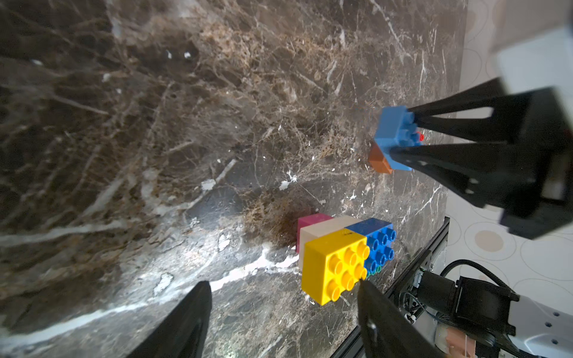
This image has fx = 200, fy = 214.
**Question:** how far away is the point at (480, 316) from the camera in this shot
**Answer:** The camera sees the point at (480, 316) at a depth of 32.1cm.

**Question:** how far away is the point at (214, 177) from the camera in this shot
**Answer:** The camera sees the point at (214, 177) at a depth of 12.9cm.

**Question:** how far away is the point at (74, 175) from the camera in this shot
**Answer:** The camera sees the point at (74, 175) at a depth of 8.8cm.

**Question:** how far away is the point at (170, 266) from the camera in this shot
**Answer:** The camera sees the point at (170, 266) at a depth of 11.8cm.

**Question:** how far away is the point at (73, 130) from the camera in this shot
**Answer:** The camera sees the point at (73, 130) at a depth of 8.7cm.

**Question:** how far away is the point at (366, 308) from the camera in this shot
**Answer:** The camera sees the point at (366, 308) at a depth of 8.6cm.

